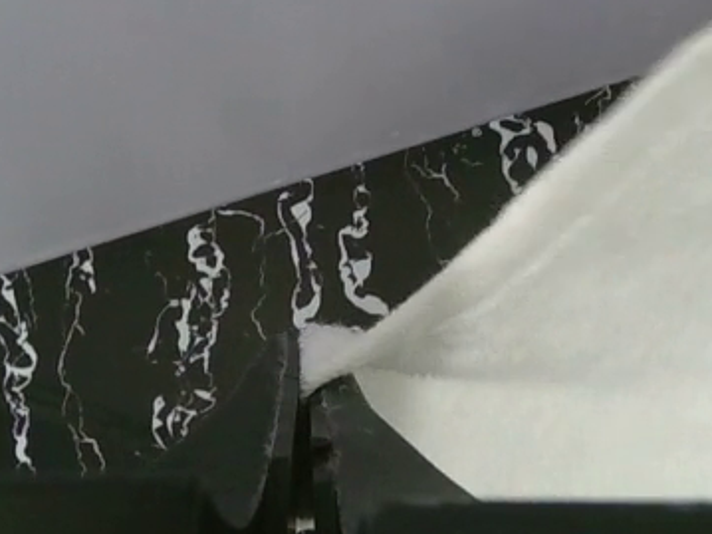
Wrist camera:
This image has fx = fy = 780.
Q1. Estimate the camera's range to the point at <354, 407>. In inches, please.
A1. I'd say 4.3 in.

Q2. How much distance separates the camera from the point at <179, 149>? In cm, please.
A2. Close to 48.6 cm.

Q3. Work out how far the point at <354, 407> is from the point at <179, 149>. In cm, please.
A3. I get 40.5 cm.

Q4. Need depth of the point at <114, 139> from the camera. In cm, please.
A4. About 45.9 cm.

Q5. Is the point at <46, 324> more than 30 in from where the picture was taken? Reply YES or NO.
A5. NO

